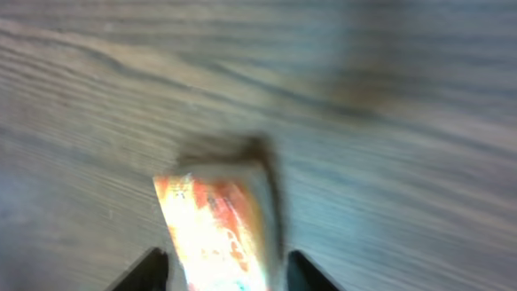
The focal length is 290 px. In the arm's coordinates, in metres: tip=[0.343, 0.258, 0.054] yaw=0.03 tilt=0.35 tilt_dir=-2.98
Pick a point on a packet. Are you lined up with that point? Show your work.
Packet: pixel (220, 234)
Spot straight below the gripper: (267, 191)
Error right in the image ≈ -0.016 m
Error up in the image ≈ -0.015 m
Image right, in the arm's axes = (cos(yaw), sin(yaw)) = (cos(0.03), sin(0.03)) = (1.000, 0.030)
Image up, in the arm's axes = (-sin(yaw), cos(yaw)) = (-0.030, 1.000)
Move = error right × image right + error up × image up = -0.016 × (1.000, 0.030) + (-0.015) × (-0.030, 1.000) = (-0.016, -0.015) m
Target = tip + move = (0.343, 0.258) + (-0.016, -0.015) = (0.327, 0.243) m
Length of the move = √((-0.016)² + (-0.015)²) = 0.022 m
Lined up (within 0.02 m)? 0.022 ≥ 0.02, so no
